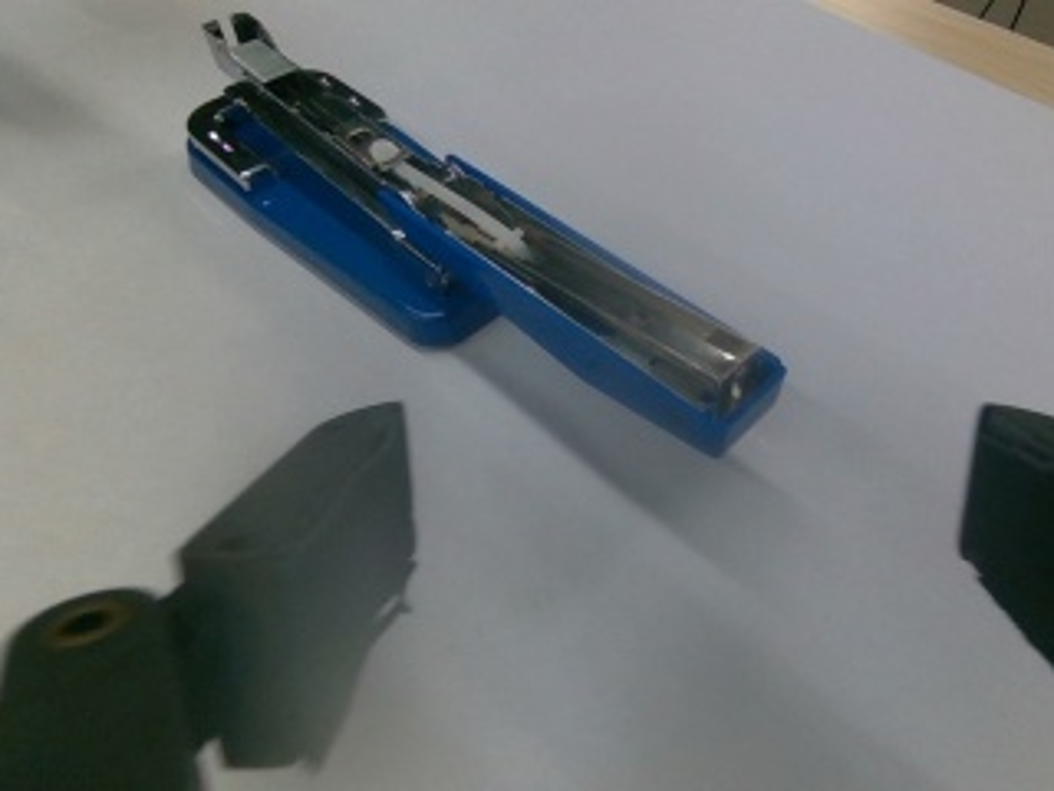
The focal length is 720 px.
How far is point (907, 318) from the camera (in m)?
0.211
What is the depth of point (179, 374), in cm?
18.7
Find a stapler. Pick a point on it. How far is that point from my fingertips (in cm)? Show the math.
Where the fingertips would meet: at (678, 436), depth ≈ 11.2 cm
Stapler: at (439, 252), depth ≈ 18.3 cm
Forward = object depth − fingertip depth = 18.3 − 11.2 = 7.1 cm
Right of the fingertips ≈ -5.5 cm
Down from the fingertips ≈ -4.3 cm
Straight-line distance = √(forward² + right² + down²) = √(7.1² + (-5.5)² + (-4.3)²) = 10.0 cm
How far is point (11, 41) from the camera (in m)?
0.287
